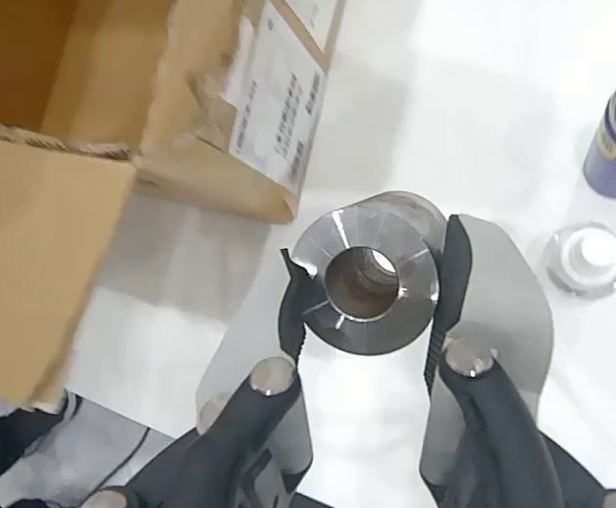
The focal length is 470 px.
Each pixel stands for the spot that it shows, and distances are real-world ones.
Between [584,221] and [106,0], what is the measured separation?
0.497 meters

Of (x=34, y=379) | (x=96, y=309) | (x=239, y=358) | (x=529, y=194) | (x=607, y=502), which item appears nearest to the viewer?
(x=607, y=502)

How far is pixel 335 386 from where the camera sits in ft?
1.153

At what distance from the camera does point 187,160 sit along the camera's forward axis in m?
0.261

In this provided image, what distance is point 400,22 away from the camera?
35.8cm

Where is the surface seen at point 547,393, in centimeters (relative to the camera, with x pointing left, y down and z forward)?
(-15.1, 9.3, 28.9)

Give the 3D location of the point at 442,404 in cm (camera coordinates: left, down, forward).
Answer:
(-2.3, 2.7, 8.2)

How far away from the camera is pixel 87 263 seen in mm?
234

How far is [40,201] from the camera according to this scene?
0.246m

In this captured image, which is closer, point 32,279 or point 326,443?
point 32,279

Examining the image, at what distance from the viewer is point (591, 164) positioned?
26.7 cm

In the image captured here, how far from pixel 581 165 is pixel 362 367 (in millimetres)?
207

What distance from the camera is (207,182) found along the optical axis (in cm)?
28.5

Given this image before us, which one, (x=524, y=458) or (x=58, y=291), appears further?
(x=58, y=291)

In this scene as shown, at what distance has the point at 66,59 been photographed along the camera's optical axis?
51.0cm

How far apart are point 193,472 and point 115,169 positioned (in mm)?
194

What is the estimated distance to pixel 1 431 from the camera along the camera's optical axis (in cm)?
113.6

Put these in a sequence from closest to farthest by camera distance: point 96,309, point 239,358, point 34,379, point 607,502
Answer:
1. point 607,502
2. point 239,358
3. point 34,379
4. point 96,309

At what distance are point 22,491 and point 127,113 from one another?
3.871ft

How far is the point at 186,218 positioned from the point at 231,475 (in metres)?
0.366

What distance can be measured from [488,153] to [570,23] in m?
0.113

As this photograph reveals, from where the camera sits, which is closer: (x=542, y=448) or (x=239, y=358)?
(x=542, y=448)

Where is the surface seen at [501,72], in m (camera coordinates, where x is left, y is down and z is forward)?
(-0.137, -0.129, 0.321)
